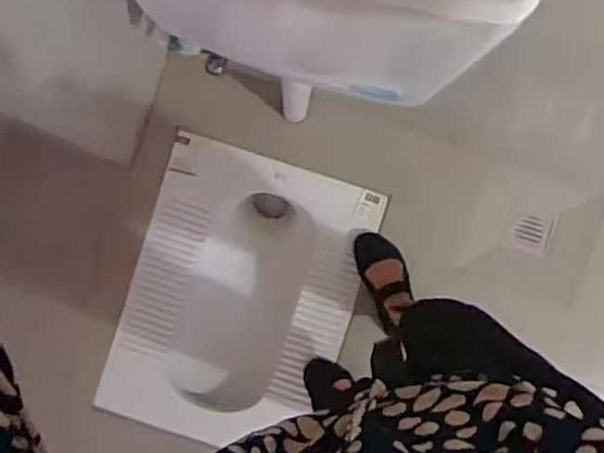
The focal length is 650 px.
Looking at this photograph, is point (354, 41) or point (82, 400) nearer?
point (354, 41)

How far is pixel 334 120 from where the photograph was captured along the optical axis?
1313 millimetres

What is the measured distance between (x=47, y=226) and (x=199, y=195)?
32.0 cm

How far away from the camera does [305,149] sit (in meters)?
1.38

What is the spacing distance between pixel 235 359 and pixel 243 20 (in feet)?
2.29

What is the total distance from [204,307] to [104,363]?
9.08 inches

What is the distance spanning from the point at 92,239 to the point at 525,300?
0.87 meters

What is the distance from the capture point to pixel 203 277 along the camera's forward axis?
1344mm

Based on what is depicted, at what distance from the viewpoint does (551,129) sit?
1307mm

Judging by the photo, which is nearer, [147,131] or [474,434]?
[474,434]

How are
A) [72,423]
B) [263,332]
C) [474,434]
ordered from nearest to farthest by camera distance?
[474,434] < [72,423] < [263,332]

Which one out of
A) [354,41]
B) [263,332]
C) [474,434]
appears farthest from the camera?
[263,332]

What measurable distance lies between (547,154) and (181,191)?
0.74 m

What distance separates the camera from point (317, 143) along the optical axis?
1355 millimetres

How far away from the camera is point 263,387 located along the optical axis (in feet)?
4.50

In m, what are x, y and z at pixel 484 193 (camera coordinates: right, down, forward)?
(0.367, -0.066, 1.315)

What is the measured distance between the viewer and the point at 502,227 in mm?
1327

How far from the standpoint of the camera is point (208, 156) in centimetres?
131.9

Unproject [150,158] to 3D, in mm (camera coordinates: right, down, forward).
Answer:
(-305, -136, 1294)

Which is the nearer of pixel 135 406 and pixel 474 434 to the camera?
pixel 474 434

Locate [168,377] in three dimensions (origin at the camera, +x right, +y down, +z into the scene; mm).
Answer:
(-273, 309, 1308)

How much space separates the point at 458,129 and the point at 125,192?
26.39 inches

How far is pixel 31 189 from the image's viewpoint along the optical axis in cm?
105.0
